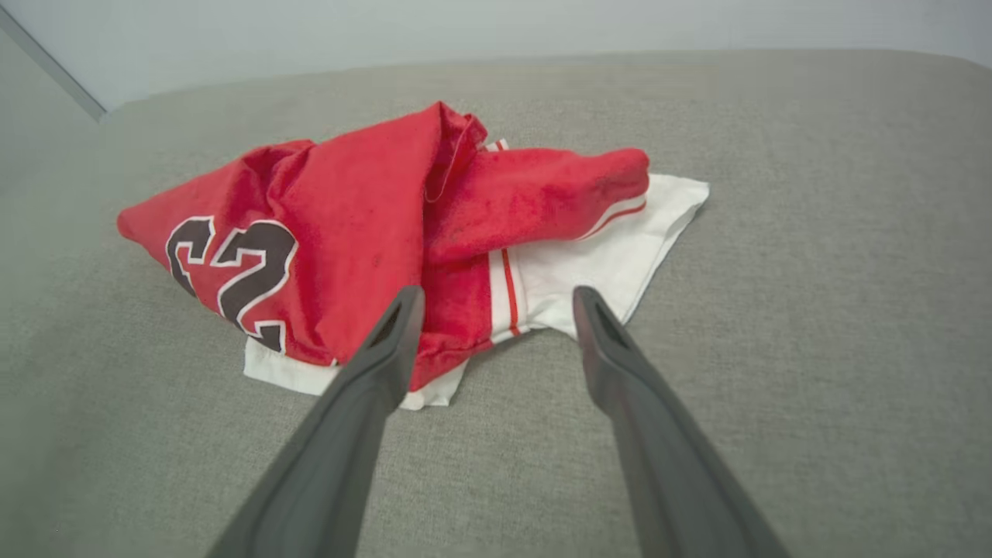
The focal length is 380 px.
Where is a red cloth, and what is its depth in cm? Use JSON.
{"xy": [294, 235], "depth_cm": 20.5}
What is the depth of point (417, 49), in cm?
56.6
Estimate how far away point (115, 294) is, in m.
0.272
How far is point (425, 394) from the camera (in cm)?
19.0
